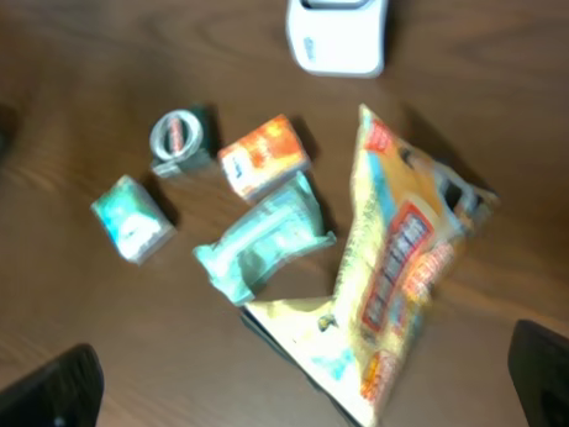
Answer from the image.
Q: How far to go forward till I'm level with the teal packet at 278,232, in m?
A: 0.230 metres along the approach axis.
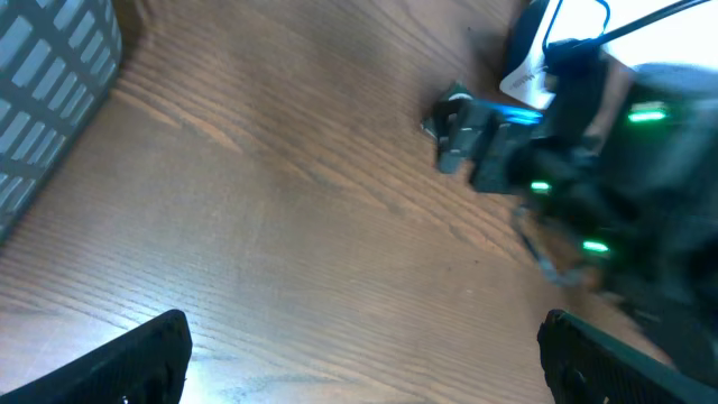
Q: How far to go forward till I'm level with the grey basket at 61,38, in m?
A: 0.149 metres along the approach axis.
